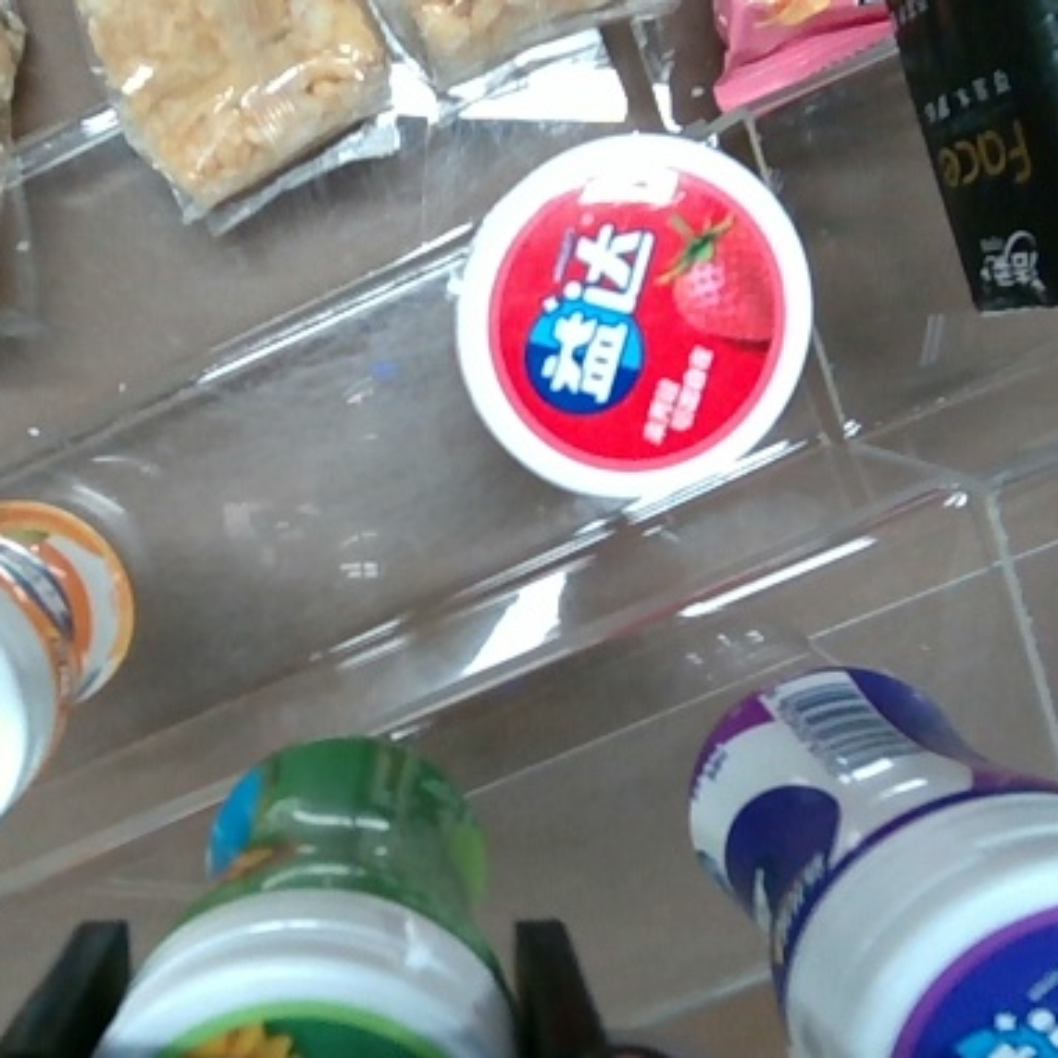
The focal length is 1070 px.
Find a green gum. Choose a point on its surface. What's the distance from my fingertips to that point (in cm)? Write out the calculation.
Where the fingertips would meet: pixel (328, 961), depth ~ 15.5 cm
Green gum: pixel (306, 1051), depth ~ 11.8 cm
Ahead = object depth - fingertip depth = 11.8 - 15.5 = -3.7 cm
Right of the fingertips ~ 0.0 cm
Down from the fingertips ~ -0.3 cm
Distance = sqrt(ahead**2 + right**2 + down**2) = sqrt((-3.7)**2 + 0.0**2 + (-0.3)**2) = 3.7 cm
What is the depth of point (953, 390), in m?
0.327
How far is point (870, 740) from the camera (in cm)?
16.1
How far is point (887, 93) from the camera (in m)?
0.311
